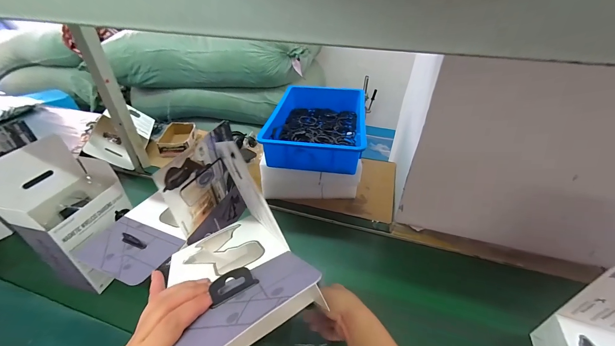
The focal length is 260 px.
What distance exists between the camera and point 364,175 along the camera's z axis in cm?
87.3

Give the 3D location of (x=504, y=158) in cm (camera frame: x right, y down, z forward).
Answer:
(60.0, -4.4, 79.3)

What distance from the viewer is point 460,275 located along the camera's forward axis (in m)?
0.623

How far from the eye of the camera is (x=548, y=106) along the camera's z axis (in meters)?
0.659

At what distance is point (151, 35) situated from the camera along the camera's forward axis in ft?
5.617

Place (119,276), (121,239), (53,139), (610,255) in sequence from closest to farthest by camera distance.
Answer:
(119,276)
(121,239)
(53,139)
(610,255)

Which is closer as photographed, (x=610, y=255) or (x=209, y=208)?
(x=209, y=208)

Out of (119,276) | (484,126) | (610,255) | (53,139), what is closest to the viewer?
(119,276)

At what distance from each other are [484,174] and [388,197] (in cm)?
34.2

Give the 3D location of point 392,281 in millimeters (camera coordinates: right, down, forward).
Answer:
(239, 302, 727)

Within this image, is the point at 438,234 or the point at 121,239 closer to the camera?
the point at 121,239

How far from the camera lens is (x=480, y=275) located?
594 millimetres

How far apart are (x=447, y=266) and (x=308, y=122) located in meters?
0.581

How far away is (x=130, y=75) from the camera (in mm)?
1920

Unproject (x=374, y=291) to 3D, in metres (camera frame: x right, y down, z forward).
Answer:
(0.194, 0.341, 0.747)

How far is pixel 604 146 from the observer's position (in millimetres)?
580

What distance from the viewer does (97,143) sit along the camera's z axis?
858 millimetres

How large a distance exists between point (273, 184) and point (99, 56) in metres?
0.578

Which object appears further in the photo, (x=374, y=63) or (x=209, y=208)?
(x=374, y=63)

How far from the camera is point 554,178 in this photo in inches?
26.76

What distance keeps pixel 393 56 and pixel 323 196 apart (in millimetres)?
1973

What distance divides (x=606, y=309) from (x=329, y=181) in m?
0.579

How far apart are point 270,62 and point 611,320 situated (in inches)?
62.73
